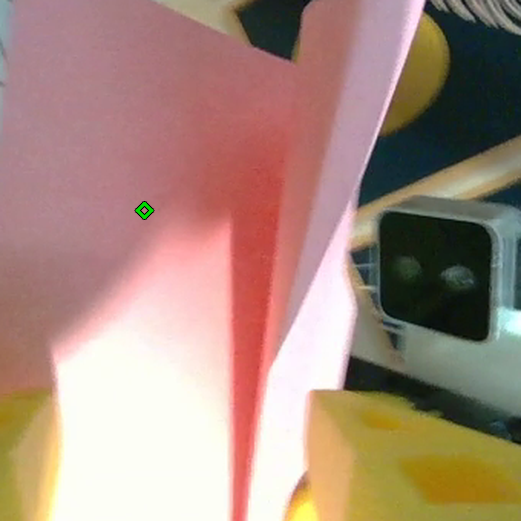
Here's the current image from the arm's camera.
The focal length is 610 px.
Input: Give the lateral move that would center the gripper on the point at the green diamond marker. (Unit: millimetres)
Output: left 7
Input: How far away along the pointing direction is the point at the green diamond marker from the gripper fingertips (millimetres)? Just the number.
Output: 30
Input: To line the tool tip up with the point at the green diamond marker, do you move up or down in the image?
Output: up
